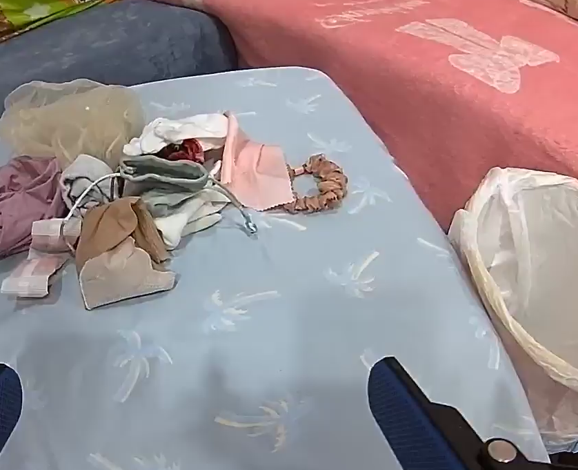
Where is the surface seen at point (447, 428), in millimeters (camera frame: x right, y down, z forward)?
(37, 41, 82)

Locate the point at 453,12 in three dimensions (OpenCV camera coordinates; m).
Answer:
(0.335, -0.414, 0.689)

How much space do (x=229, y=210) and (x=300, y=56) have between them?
407mm

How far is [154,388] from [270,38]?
0.636 metres

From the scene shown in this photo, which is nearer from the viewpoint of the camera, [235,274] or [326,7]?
[235,274]

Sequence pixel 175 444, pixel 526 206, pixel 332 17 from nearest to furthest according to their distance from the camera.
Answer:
1. pixel 175 444
2. pixel 526 206
3. pixel 332 17

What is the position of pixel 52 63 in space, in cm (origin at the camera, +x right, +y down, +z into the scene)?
(-43.2, -33.5, 66.8)

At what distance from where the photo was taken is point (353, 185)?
394 mm

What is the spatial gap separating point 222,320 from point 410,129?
1.324 ft

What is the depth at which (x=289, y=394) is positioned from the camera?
0.253 m

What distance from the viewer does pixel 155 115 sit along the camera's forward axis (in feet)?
1.582

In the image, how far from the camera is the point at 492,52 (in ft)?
1.836

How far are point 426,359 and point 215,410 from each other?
14.4 cm

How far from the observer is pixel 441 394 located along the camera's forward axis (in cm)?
25.3

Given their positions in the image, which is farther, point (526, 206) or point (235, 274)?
point (526, 206)

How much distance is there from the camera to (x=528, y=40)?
0.621m

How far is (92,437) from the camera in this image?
220mm

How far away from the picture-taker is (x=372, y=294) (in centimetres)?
30.8

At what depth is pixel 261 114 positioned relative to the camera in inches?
19.02

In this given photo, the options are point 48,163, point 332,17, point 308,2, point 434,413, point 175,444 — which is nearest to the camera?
point 434,413

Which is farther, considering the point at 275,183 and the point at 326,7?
the point at 326,7

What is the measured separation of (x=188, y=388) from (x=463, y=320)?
199 mm

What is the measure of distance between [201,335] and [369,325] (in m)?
0.116
